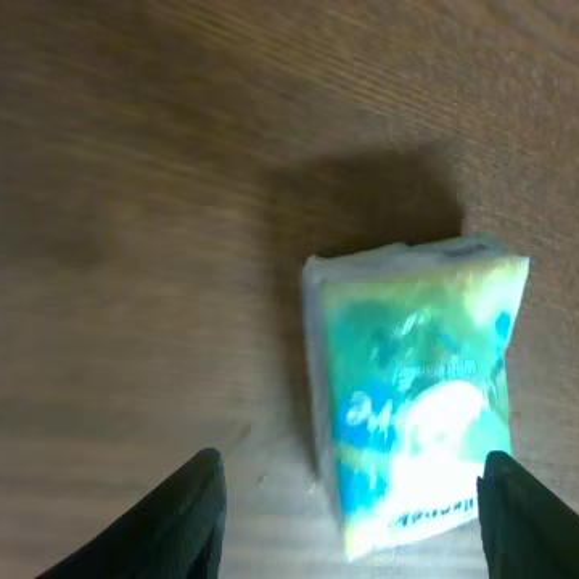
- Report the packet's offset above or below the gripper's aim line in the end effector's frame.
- up: 2.0 cm
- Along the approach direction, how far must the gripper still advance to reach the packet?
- 3.1 cm
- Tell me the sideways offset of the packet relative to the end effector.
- right: 1.3 cm
